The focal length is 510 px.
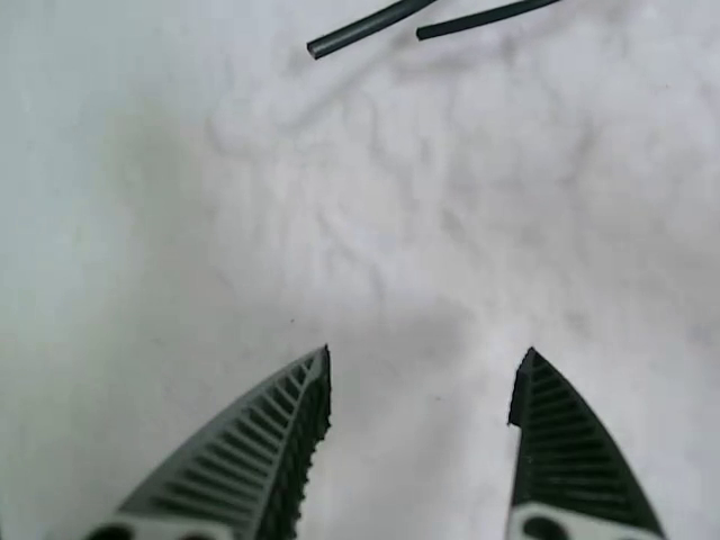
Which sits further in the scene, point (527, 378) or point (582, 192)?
point (582, 192)

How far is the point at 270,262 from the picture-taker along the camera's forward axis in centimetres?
15.9

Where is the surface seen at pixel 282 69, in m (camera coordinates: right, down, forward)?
(-0.025, -0.065, 0.163)

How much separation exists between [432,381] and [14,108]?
0.584 feet

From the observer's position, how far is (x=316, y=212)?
0.157 m

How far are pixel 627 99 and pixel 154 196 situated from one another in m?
0.147

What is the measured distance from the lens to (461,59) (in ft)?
0.495

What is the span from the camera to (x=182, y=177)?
16.8 cm

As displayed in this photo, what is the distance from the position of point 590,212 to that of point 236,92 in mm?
115

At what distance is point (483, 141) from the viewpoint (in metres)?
0.148

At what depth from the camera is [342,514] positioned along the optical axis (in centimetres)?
14.8

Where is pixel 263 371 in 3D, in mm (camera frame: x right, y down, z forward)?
(-30, 31, 157)

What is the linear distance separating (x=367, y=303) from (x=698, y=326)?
0.088 meters

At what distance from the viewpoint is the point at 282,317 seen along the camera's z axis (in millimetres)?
157

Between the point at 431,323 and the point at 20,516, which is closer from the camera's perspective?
the point at 431,323

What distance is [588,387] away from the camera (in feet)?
0.448

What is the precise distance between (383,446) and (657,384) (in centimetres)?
7.5

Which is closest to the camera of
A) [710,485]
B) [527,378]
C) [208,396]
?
[527,378]

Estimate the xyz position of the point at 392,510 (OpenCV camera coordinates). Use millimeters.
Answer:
(9, 68, 145)

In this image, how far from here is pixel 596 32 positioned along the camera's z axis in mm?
143

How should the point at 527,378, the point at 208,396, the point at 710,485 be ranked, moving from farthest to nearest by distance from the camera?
the point at 208,396, the point at 710,485, the point at 527,378

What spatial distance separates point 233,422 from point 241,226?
0.078 metres

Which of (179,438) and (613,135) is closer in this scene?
(613,135)
